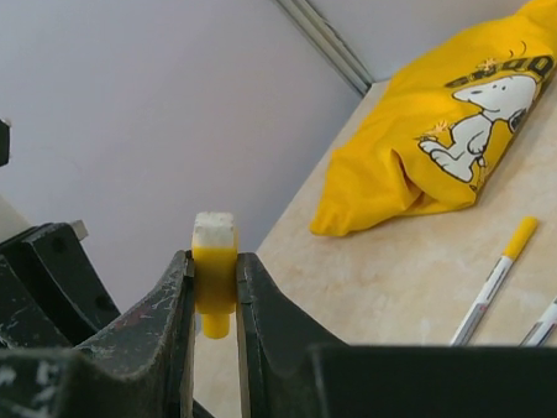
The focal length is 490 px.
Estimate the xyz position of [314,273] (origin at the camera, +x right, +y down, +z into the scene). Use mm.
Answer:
(44, 81, 611)

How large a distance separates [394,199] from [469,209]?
75mm

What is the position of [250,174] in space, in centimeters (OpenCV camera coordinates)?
(-4.9, -5.8, 82.2)

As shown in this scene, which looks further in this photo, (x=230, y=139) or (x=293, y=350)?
(x=230, y=139)

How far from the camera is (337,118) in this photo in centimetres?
90.6

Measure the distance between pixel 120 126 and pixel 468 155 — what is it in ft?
1.601

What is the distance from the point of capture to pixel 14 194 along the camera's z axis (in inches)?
25.42

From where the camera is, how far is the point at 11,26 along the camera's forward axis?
0.638 meters

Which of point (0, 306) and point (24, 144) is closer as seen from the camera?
point (0, 306)

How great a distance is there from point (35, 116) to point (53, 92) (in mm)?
45

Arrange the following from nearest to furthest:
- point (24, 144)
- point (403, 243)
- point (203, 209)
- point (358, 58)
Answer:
point (403, 243)
point (24, 144)
point (203, 209)
point (358, 58)

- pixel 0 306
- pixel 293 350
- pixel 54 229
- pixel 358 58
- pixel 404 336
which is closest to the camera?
pixel 293 350

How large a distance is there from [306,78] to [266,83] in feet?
0.273

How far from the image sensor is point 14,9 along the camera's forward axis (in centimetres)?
63.9

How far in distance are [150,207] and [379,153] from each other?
371 millimetres

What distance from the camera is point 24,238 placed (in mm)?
207

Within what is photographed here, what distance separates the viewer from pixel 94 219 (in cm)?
70.0

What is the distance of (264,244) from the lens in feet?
2.488

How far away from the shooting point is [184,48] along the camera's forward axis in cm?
76.1

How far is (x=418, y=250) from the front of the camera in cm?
50.8

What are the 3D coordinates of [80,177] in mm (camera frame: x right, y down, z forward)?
(-291, -47, 689)

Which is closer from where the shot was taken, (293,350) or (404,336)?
(293,350)

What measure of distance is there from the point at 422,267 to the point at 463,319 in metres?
0.090
